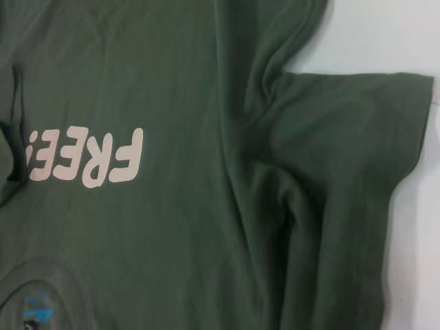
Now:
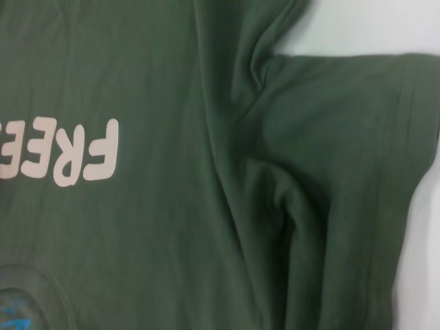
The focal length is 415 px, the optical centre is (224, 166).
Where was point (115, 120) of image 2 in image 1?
[141, 129]
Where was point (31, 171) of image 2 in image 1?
[62, 174]
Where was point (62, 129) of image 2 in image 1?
[92, 137]
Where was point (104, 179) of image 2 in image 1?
[127, 181]
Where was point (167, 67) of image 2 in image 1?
[189, 83]
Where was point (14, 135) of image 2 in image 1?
[48, 142]
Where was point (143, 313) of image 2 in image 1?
[155, 302]
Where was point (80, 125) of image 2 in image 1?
[109, 133]
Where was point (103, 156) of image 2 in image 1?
[128, 161]
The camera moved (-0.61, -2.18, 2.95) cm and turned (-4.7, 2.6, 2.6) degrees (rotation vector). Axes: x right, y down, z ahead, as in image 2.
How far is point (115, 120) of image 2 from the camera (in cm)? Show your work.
In image 1: (141, 129)
Lens distortion: small
With the camera's turn undone = (141, 129) rotated by (4.7, -2.6, -2.6) degrees = (118, 98)
Disparity in y = 98 − 120 = -22 px
Pixels from centre = 98 − 166 = -68 px
Depth = (focal length × move down − pixels from centre × move ahead) ÷ disparity = (415 × (-2.18) − (-68) × 2.95) ÷ (-22) = (-904.7 − (-200.6)) ÷ (-22) = -704.1 ÷ (-22) = 32.0 cm
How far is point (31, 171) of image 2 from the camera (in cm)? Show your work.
In image 1: (62, 174)
Lens distortion: small
With the camera's turn undone = (62, 174) rotated by (4.7, -2.6, -2.6) degrees = (39, 148)
Disparity in y = 148 − 171 = -23 px
Pixels from centre = 148 − 166 = -18 px
Depth = (focal length × move down − pixels from centre × move ahead) ÷ disparity = (415 × (-2.18) − (-18) × 2.95) ÷ (-23) = (-904.7 − (-53.1)) ÷ (-23) = -851.6 ÷ (-23) = 37.0 cm
